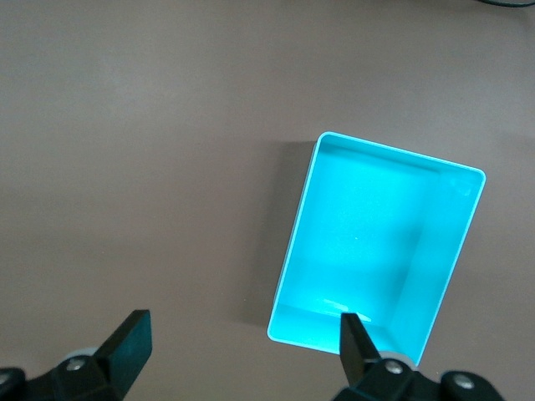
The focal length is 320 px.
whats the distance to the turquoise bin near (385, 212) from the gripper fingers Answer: roughly 45.0 cm
